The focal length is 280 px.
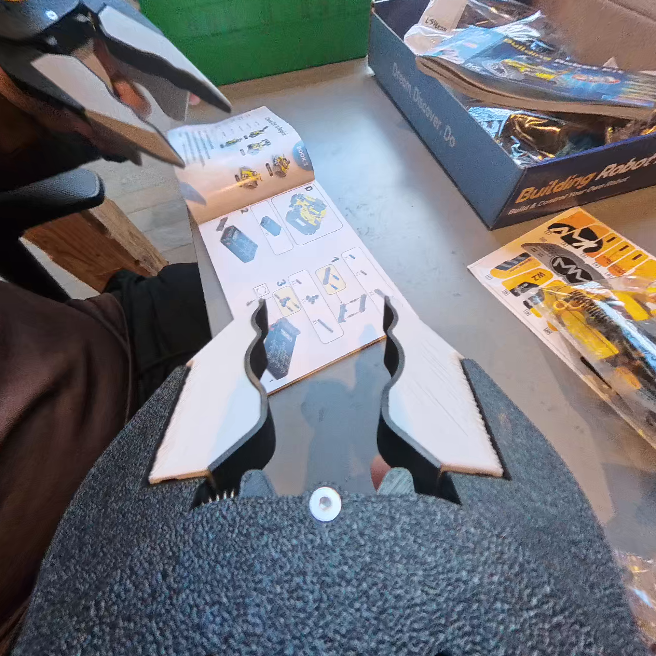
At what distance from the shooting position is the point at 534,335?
0.198 metres

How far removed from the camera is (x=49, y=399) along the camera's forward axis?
22.5 centimetres

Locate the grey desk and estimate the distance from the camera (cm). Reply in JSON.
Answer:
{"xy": [408, 199], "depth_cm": 26.8}

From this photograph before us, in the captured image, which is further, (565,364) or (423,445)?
(565,364)

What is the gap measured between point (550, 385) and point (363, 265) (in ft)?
0.518

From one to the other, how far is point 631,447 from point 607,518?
4.5 centimetres

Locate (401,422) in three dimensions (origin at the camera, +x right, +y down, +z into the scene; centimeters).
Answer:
(1.9, 2.5, 7.2)

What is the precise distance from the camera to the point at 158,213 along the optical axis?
51.57 inches

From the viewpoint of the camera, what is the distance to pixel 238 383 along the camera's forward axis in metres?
0.083

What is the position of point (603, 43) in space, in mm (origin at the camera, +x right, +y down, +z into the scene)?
(303, -313, 303)

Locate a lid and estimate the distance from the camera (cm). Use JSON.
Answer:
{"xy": [458, 142], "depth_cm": 24.9}

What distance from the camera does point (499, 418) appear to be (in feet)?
0.240

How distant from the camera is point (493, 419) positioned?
73mm

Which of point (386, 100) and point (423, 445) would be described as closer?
point (423, 445)

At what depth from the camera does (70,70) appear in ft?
0.623

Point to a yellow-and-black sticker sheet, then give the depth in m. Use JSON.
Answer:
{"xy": [568, 248], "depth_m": 0.229}

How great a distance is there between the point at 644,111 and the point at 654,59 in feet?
0.538

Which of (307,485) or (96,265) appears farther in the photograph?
(96,265)

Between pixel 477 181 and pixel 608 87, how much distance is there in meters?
0.123

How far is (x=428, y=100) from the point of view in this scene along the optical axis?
0.272 metres

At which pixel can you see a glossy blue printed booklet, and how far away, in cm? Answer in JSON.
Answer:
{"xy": [532, 71], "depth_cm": 24.6}
